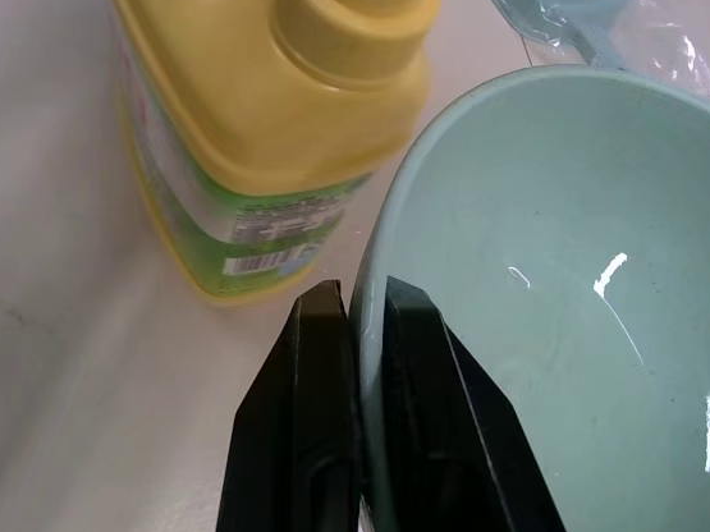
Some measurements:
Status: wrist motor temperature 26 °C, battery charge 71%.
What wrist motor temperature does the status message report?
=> 26 °C
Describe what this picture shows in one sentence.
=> A gripper's two black fingers straddle the rim of a pale green bowl, with a yellow container bearing a green label standing beside it on a light surface and some clear plastic at the top right.
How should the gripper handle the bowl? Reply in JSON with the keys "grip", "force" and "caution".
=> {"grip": "pinch the rim with one finger inside and one outside", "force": "gentle but firm", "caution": "keep it level and avoid knocking the yellow container"}
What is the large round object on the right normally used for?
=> Holding or mixing food
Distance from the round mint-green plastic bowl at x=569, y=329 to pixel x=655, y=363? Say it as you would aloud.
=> twenty-nine millimetres
